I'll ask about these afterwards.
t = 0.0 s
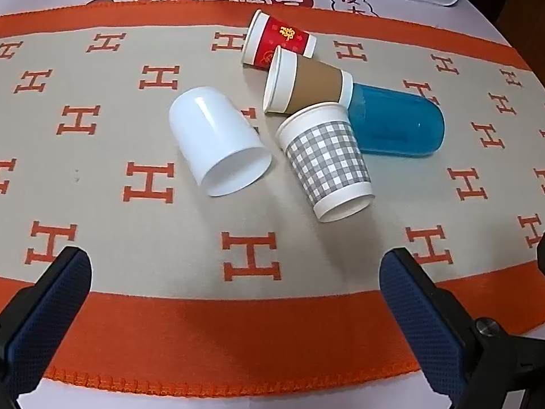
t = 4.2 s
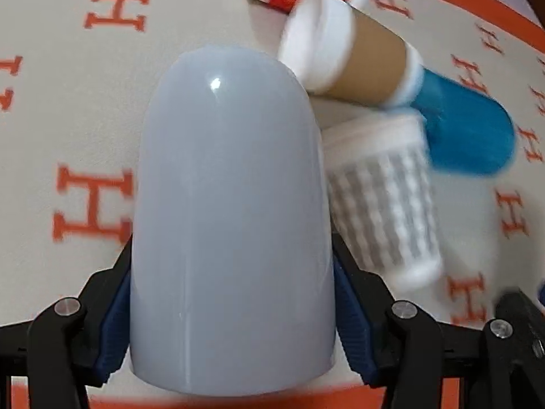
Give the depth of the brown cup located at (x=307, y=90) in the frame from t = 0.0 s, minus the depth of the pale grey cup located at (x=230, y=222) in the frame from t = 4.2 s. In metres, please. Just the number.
0.250
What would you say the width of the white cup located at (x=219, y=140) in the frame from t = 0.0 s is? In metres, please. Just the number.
0.062
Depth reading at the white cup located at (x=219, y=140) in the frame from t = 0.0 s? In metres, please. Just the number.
0.276
